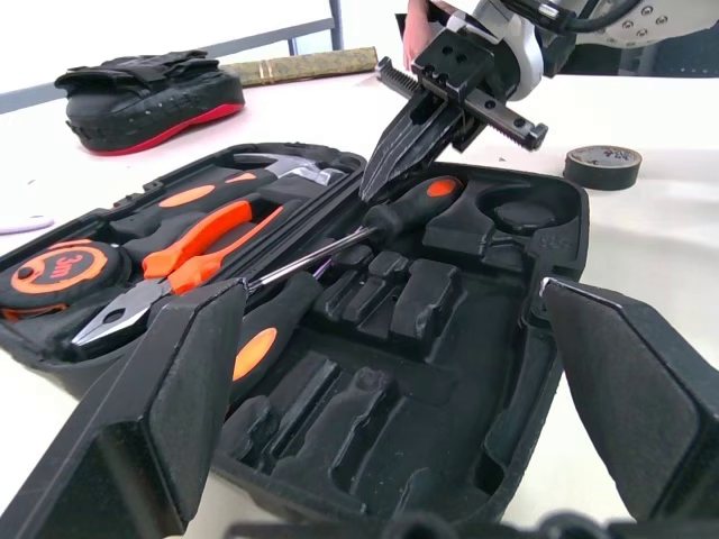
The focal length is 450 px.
Q1. is the spot at pixel <317, 436> closer than 7 cm to the camera
(1) Yes
(2) No
A1. 2

Q2. is the screwdriver at <371, 230> closer than 40 cm to the camera
(1) No
(2) Yes
A2. 2

Q3. is the spot at pixel <266, 192> closer than 60 cm to the camera
(1) No
(2) Yes
A3. 2

